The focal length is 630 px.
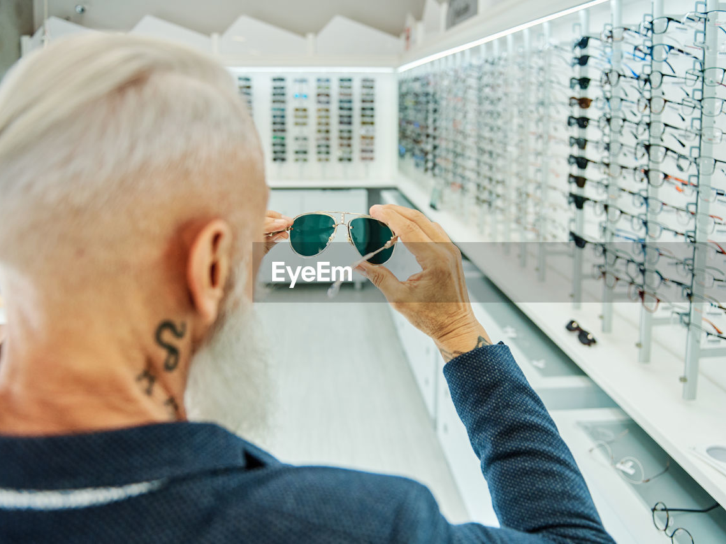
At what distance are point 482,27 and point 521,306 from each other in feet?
5.83

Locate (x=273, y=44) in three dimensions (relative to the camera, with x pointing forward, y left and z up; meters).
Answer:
(8.56, 1.22, 3.10)

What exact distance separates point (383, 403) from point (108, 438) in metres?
3.87

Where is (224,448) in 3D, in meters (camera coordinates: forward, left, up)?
(0.65, 0.14, -0.18)

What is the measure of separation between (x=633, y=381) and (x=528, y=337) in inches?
31.8

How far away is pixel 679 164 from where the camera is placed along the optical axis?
234 cm

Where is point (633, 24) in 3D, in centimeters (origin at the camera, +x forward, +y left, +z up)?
(245, -107, 98)

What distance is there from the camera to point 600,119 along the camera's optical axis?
8.57 feet

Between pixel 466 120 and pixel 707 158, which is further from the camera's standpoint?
pixel 466 120

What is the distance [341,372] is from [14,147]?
441 cm

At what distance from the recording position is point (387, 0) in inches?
338

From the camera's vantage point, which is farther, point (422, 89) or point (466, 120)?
point (422, 89)

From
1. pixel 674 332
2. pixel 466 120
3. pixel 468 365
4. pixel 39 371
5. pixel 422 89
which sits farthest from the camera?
pixel 422 89

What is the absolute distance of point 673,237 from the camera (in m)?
2.41

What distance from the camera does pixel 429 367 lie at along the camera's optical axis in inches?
158

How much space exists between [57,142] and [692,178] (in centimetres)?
235

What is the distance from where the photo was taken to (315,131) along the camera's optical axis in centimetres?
839

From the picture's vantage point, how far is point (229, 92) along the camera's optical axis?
0.68m

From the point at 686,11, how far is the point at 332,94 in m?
6.41

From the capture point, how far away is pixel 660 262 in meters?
2.50

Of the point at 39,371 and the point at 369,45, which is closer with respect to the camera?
the point at 39,371

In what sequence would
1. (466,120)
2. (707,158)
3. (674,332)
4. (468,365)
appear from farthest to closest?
(466,120) > (674,332) > (707,158) > (468,365)

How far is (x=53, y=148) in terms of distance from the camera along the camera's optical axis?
1.91 ft
